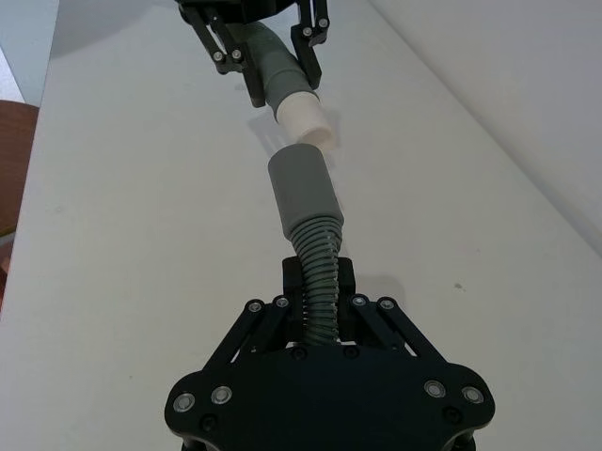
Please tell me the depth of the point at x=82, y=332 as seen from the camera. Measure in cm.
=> About 24.7 centimetres
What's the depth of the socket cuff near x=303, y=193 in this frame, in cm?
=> About 17.0 centimetres
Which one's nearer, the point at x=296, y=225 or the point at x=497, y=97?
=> The point at x=296, y=225
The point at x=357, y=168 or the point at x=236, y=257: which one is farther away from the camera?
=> The point at x=357, y=168
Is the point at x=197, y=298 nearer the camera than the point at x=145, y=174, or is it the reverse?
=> The point at x=197, y=298
